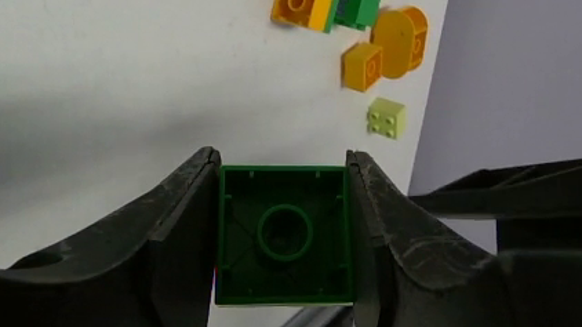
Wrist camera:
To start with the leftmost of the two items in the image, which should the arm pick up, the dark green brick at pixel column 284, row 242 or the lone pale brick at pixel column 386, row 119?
the dark green brick

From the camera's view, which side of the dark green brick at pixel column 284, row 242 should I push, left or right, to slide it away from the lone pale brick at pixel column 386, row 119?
right

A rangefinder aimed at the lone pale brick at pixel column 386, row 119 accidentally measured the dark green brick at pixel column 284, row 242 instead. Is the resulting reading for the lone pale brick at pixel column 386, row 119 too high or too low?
too low

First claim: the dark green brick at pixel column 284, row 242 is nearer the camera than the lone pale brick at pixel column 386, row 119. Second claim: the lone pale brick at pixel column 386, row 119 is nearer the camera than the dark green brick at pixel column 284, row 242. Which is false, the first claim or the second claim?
the second claim

